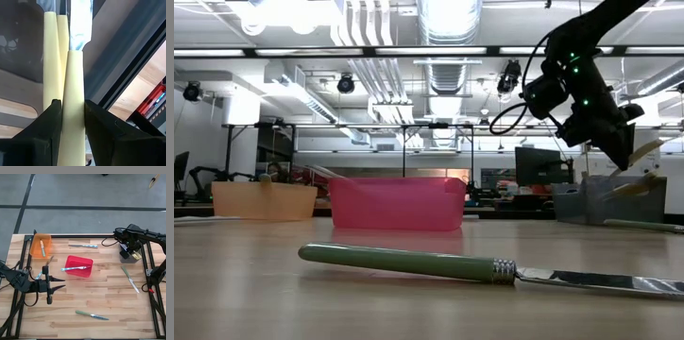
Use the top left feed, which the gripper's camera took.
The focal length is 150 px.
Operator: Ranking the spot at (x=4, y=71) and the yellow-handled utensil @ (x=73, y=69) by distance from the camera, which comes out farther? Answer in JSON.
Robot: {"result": "spot at (x=4, y=71)"}
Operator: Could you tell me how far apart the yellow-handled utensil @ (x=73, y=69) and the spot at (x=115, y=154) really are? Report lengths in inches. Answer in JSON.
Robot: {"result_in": 2.2}
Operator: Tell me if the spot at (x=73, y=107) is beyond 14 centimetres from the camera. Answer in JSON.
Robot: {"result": false}
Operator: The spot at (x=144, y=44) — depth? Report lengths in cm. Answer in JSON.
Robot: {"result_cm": 25.6}
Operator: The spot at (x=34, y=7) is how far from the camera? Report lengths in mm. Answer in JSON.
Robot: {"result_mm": 157}
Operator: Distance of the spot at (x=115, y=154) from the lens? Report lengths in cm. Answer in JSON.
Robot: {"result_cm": 6.4}
